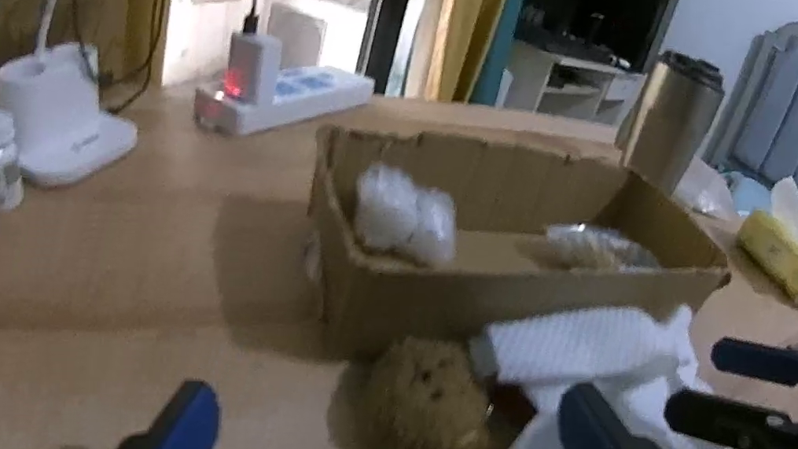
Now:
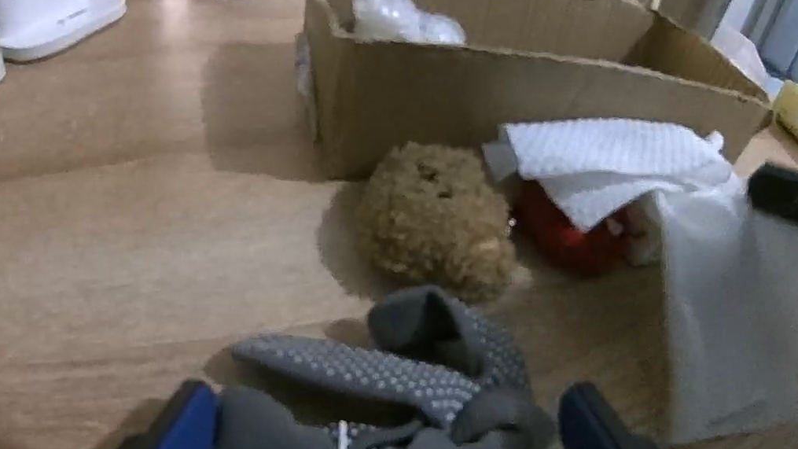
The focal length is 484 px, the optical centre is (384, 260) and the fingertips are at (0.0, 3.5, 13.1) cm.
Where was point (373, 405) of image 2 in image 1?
out of view
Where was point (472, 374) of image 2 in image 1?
out of view
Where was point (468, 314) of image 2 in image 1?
out of view
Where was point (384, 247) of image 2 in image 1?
[385, 437]
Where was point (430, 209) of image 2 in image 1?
[423, 410]
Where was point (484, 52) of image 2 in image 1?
[471, 275]
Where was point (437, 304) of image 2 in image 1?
out of view
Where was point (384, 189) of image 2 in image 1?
[385, 388]
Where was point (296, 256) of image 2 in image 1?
[307, 437]
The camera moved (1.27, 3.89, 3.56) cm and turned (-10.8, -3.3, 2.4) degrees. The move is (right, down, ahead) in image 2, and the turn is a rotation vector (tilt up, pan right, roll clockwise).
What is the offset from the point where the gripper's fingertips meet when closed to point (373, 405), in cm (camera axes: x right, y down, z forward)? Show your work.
Match in image 1: out of view, so can't triangulate
Depth ≈ 13.6 cm
Right of the camera = (x - centre x) × depth / focal length = (373 - 384) × 13.6 / 484 = -0.3 cm
Down from the camera = (y - centre y) × depth / focal length = (405 - 260) × 13.6 / 484 = 4.1 cm
Offset = (right, down, depth) - fingertips = (-0.3, 4.1, 13.6) - (0.0, 3.5, 13.1) = (-0.3, 0.6, 0.5) cm
If I closed now, would that point be between the fingertips? yes
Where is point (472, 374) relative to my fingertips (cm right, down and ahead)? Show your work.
Match in image 1: out of view, so can't triangulate
Depth ≈ 12.5 cm
Right of the camera ≈ 2.3 cm
Down from the camera ≈ 3.1 cm
Offset = (right, down, depth) - fingertips = (2.3, 3.1, 12.5) - (0.0, 3.5, 13.1) = (2.3, -0.4, -0.6) cm
If I closed now, would that point be between the fingertips? maybe
